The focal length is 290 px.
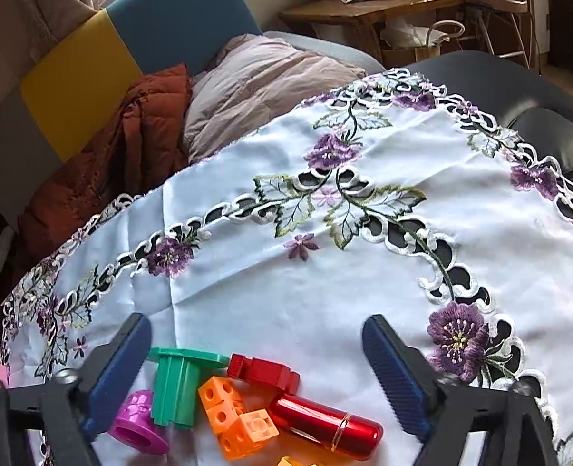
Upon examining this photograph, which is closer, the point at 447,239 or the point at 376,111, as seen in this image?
the point at 447,239

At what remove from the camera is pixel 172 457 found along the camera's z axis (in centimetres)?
15.9

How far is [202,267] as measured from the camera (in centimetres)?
27.1

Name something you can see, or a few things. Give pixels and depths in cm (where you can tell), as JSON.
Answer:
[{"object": "brown jacket", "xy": [115, 159], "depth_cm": 54.8}, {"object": "dark padded seat", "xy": [552, 135]}]

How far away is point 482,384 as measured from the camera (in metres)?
0.14

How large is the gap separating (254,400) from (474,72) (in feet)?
1.69

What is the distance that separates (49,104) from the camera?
1.981 feet

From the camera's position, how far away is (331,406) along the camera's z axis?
16.4 cm

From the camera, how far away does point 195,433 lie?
0.17m

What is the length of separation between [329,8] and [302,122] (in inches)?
27.31

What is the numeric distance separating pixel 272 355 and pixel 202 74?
767 millimetres

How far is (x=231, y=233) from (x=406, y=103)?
10.83 inches

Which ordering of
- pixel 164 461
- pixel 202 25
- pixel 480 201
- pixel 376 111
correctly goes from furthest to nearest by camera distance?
pixel 202 25 → pixel 376 111 → pixel 480 201 → pixel 164 461

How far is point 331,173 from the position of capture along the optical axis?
0.29 m

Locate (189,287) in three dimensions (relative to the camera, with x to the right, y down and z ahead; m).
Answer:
(-0.090, 0.051, 0.260)

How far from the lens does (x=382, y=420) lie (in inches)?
5.80

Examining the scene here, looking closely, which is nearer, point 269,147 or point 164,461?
point 164,461

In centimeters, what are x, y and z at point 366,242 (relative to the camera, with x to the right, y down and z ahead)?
(6.6, 0.8, 23.4)
